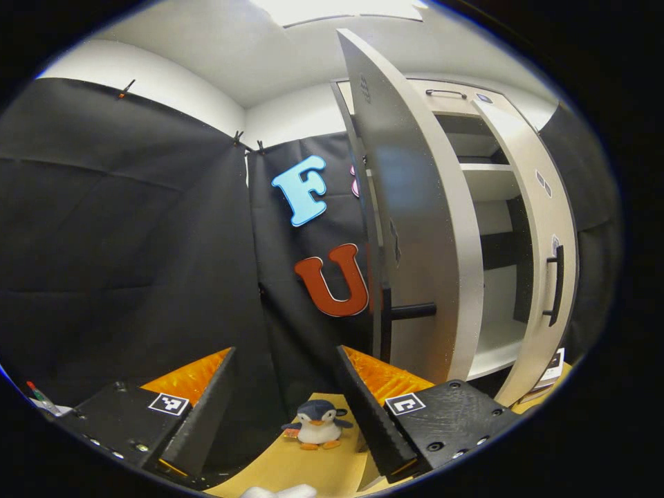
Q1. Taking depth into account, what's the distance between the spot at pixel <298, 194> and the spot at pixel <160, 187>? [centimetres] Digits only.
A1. 61.7

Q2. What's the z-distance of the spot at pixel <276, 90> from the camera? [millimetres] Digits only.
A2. 1425

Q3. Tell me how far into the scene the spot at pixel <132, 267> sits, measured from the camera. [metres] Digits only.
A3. 0.420

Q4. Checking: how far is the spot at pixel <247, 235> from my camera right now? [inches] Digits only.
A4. 36.6

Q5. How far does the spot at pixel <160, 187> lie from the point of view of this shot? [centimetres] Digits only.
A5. 51.7

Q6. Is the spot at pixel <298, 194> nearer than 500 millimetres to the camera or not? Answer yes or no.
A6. No.

